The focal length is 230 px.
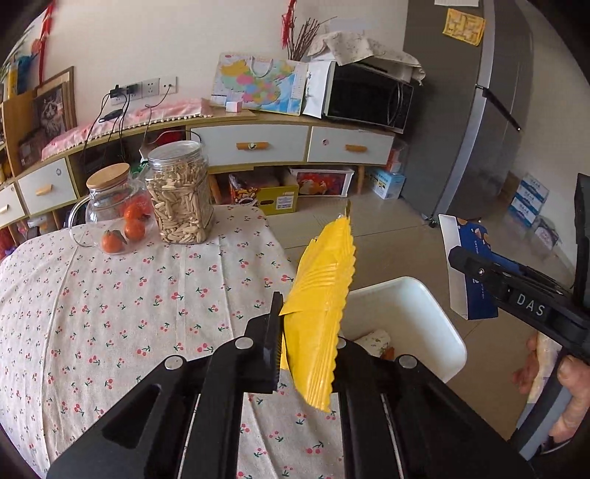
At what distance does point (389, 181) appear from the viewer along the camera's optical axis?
3.819ft

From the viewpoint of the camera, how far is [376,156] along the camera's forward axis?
1040 millimetres

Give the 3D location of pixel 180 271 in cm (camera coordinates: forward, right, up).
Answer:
(30.3, -16.0, -4.0)

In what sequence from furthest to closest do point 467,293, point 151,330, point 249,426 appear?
point 151,330, point 249,426, point 467,293

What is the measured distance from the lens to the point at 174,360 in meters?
0.067

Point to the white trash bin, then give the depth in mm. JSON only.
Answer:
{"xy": [423, 313], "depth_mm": 391}

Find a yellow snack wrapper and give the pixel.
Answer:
[325, 301]

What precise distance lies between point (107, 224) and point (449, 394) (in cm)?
42.3

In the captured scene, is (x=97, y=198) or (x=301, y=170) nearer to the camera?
(x=97, y=198)

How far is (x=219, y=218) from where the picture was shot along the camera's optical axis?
0.402 meters

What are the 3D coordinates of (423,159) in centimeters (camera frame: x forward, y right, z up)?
(102.3, 71.9, 45.7)

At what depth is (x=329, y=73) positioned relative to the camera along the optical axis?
2.224ft

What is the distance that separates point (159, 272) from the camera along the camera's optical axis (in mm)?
294

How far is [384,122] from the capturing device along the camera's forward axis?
884 millimetres

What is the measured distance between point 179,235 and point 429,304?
0.473 m

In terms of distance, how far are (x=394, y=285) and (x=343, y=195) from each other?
2.747ft

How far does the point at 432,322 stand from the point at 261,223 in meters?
0.388

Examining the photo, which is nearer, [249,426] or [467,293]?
[467,293]

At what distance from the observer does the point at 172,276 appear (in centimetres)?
29.3
